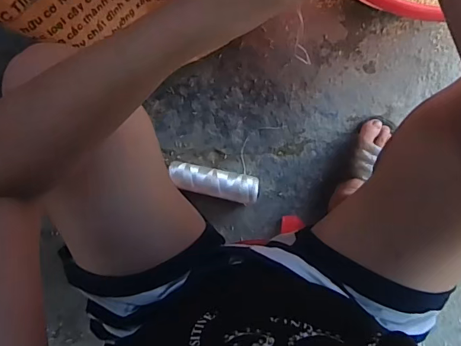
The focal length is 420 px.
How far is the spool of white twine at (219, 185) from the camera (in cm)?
71.9
